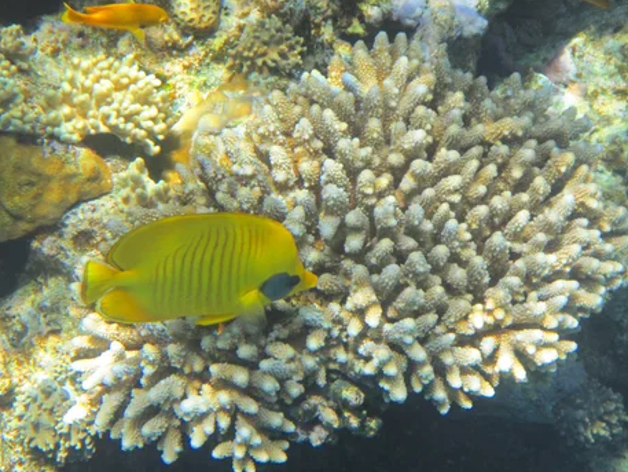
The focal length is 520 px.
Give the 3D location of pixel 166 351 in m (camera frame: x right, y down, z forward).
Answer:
(-0.81, 0.64, 2.87)

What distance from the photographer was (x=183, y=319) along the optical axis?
112 inches

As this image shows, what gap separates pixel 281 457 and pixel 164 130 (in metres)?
2.22

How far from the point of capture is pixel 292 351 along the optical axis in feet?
9.26

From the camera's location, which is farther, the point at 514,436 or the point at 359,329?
the point at 514,436

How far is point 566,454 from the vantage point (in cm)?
523

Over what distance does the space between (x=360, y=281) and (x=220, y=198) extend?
906 millimetres

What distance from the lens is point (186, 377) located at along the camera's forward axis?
292 centimetres

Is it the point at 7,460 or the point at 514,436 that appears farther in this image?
the point at 514,436

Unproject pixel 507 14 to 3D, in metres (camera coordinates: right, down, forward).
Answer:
(1.85, -2.11, 5.06)

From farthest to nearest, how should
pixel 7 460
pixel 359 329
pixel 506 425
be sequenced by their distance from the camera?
pixel 506 425 → pixel 7 460 → pixel 359 329

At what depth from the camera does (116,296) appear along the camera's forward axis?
178 centimetres

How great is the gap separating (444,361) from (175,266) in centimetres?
179

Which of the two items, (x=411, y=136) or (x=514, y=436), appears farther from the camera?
(x=514, y=436)

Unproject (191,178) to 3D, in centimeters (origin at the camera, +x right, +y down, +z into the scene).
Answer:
(-74, -35, 314)

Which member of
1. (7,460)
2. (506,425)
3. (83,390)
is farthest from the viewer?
(506,425)

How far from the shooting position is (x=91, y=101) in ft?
11.2

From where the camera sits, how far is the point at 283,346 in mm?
2830

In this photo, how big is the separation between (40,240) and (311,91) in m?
2.06

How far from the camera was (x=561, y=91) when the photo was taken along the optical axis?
4.54 metres

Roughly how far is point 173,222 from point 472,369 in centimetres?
208

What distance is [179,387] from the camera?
2.87m

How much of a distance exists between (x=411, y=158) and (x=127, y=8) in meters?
1.96
